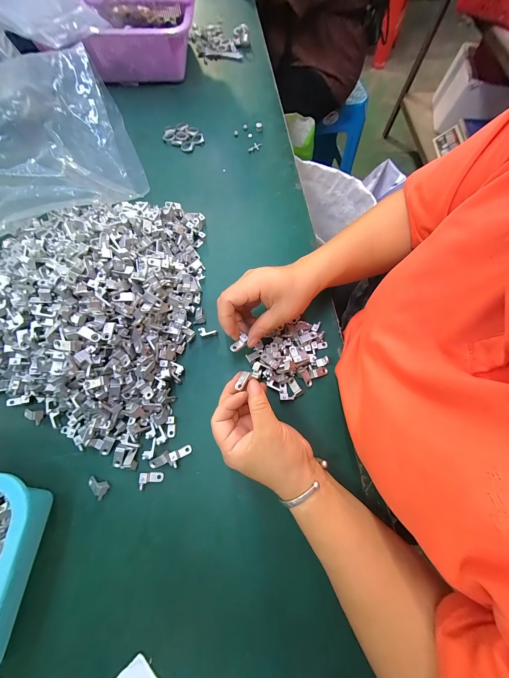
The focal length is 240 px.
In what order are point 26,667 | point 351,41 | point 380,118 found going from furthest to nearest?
point 380,118 > point 351,41 > point 26,667

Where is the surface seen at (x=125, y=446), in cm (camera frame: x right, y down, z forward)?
(-14.5, 12.0, 27.1)

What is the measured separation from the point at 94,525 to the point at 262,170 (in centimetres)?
55.0

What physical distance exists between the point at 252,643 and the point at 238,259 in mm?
431

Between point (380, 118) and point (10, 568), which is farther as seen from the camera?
point (380, 118)

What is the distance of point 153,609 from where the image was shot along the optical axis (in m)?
0.230

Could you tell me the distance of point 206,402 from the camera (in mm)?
300

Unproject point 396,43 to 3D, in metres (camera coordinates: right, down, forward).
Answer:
(0.794, -1.654, 1.354)

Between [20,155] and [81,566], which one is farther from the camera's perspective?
[20,155]

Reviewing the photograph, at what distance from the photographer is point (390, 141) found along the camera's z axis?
1312 mm

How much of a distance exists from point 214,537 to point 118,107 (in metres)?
0.687

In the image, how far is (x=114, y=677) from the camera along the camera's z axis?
21.4cm

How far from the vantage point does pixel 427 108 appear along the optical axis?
1107 millimetres

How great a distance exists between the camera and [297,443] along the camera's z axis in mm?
225

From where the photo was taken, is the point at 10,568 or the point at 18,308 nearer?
the point at 10,568

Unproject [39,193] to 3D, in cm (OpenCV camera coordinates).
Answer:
(-28.5, -19.4, 32.1)

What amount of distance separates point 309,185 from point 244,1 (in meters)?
0.432

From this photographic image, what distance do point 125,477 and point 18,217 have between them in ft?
1.324

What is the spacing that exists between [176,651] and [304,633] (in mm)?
120

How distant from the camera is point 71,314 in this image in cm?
25.5

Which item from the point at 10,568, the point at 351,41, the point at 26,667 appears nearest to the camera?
the point at 10,568

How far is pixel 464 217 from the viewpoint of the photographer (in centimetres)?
18.3

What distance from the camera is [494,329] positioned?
15.6 cm
